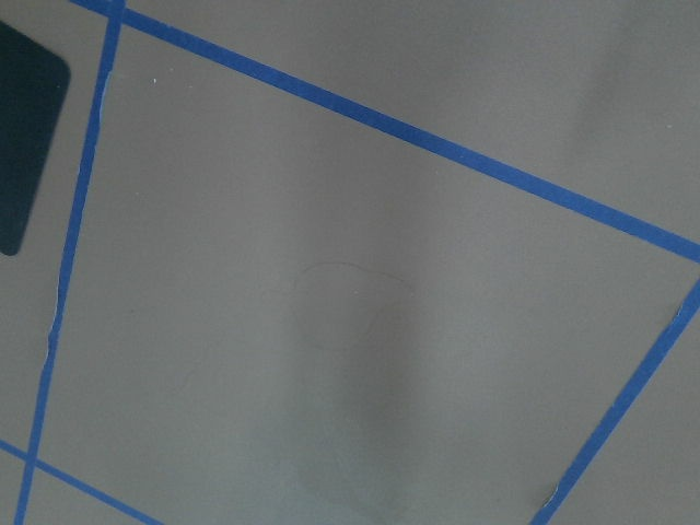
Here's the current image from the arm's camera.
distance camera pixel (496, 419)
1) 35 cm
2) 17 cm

1)

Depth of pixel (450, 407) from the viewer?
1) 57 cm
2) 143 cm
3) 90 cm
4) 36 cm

4)

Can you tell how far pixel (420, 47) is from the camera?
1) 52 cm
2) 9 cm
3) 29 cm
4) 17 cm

3)

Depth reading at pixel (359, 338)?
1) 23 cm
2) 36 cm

2)

